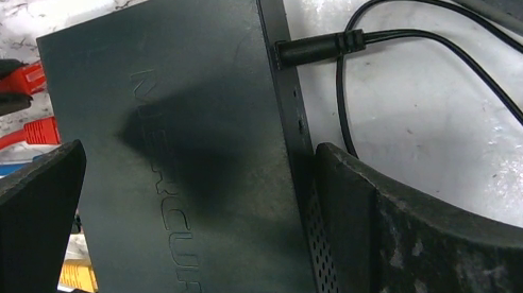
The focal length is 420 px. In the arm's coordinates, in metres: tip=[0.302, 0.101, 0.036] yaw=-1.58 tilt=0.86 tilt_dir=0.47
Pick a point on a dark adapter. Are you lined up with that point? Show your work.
Dark adapter: pixel (169, 86)
Spot straight below the gripper: (197, 154)
Gap right in the picture ≈ -0.008 m
Gap up in the picture ≈ 0.024 m
Picture right, in the arm's axes = (cos(yaw), sin(yaw)) = (cos(-1.58), sin(-1.58)) = (-0.009, -1.000)
Picture up, in the arm's axes = (-sin(yaw), cos(yaw)) = (1.000, -0.009)
Move = gap right × picture right + gap up × picture up = -0.008 × (-0.009, -1.000) + 0.024 × (1.000, -0.009) = (0.024, 0.008) m
Goal = tip + move = (0.302, 0.101) + (0.024, 0.008) = (0.326, 0.109) m
Length of the move = √(0.024² + 0.008²) = 0.025 m
Lined up (within 0.02 m)? 0.025 ≥ 0.02, so no
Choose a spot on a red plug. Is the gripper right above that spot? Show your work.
Red plug: pixel (27, 80)
Spot straight below the gripper: (197, 154)
Gap right in the picture ≈ -0.089 m
Gap up in the picture ≈ 0.024 m
Picture right, in the arm's axes = (cos(yaw), sin(yaw)) = (cos(-1.58), sin(-1.58)) = (-0.009, -1.000)
Picture up, in the arm's axes = (-sin(yaw), cos(yaw)) = (1.000, -0.009)
Move = gap right × picture right + gap up × picture up = -0.089 × (-0.009, -1.000) + 0.024 × (1.000, -0.009) = (0.025, 0.089) m
Goal = tip + move = (0.302, 0.101) + (0.025, 0.089) = (0.327, 0.190) m
Length of the move = √(0.025² + 0.089²) = 0.092 m
Lined up (within 0.02 m)? 0.092 ≥ 0.02, so no
